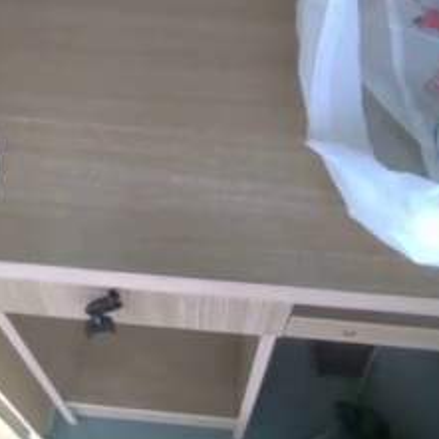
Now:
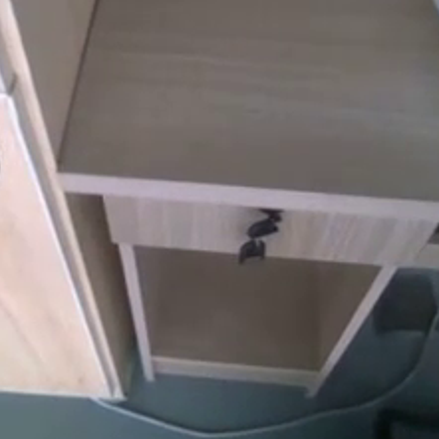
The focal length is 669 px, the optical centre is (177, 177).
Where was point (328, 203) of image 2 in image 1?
[161, 284]
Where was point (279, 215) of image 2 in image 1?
[117, 293]
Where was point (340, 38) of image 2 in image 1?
[201, 96]
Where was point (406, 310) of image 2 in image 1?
[341, 349]
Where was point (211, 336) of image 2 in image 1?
[130, 380]
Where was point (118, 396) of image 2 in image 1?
out of view
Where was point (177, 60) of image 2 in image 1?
[22, 122]
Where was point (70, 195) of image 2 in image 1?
out of view
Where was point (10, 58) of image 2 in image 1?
out of view
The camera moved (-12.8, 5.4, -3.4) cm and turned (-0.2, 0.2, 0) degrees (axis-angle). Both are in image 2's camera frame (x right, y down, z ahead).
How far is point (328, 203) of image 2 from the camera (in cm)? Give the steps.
Match in image 1: (161, 284)
Lens distortion: small
Corrected for the turn = (161, 284) rotated by (0.2, -0.2, 0) degrees = (159, 282)
Parallax in x = 159 - 328 = -169 px
Pixels from centre = 159 - 177 = -18 px
Depth = (focal length * move right - pixels from centre * move ahead) / parallax = (669 * (-12.8) - (-18) * (-3.4)) / (-169) = (-8563.2 - 61.2) / (-169) = -8624.4 / (-169) = 51.0 cm
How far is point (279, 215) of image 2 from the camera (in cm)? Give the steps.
Match in image 1: (117, 293)
Lens distortion: small
Corrected for the turn = (117, 293) rotated by (0.2, -0.2, 0) degrees = (115, 291)
Parallax in x = 115 - 279 = -164 px
Pixels from centre = 115 - 177 = -62 px
Depth = (focal length * move right - pixels from centre * move ahead) / parallax = (669 * (-12.8) - (-62) * (-3.4)) / (-164) = (-8563.2 - 210.8) / (-164) = -8774 / (-164) = 53.5 cm
